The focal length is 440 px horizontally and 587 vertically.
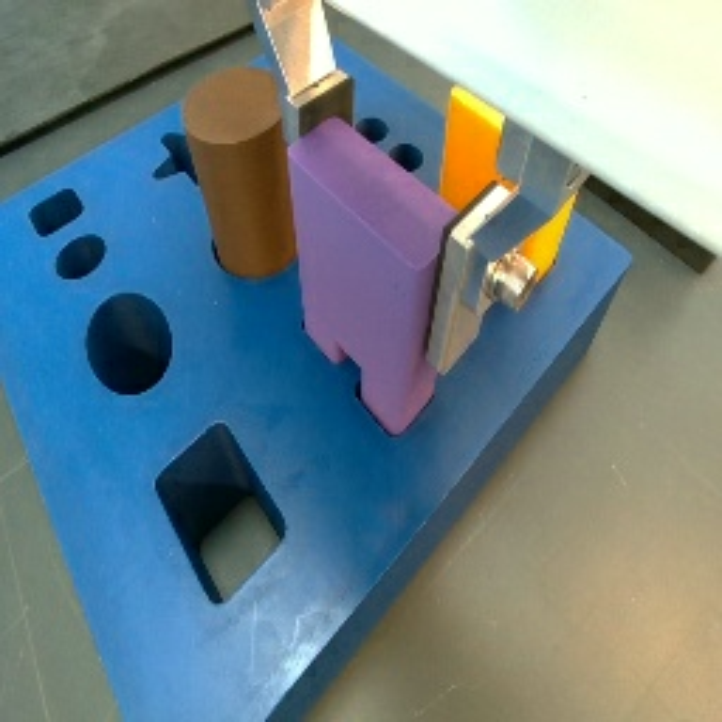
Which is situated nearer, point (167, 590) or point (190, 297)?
point (167, 590)

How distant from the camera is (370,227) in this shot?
4.68 inches

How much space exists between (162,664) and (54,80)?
0.354m

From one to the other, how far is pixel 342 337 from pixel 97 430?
94 mm

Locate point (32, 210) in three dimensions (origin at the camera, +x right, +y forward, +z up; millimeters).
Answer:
(-161, 220, 58)

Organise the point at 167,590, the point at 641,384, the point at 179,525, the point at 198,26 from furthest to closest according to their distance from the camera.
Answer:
the point at 198,26 > the point at 641,384 > the point at 179,525 > the point at 167,590

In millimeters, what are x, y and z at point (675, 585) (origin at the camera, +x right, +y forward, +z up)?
(132, 178, -68)

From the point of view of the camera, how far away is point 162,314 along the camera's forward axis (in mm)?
188

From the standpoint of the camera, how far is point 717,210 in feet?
0.193

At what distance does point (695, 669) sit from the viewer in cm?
16.5

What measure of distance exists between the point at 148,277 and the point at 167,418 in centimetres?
5.9

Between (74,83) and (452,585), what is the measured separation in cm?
38.1

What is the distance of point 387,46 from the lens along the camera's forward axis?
0.383 m

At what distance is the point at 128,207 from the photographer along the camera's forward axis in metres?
0.218

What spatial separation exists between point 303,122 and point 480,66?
2.95 inches

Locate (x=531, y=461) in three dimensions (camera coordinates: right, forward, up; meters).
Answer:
(0.083, 0.204, -0.034)

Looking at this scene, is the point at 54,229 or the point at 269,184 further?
the point at 54,229

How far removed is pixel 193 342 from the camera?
17.9 cm

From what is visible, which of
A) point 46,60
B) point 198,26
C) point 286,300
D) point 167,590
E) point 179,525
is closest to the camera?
point 167,590

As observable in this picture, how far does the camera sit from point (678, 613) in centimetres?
17.4

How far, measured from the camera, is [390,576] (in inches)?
5.70

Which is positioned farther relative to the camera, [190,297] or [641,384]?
[641,384]

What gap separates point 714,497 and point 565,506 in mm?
67
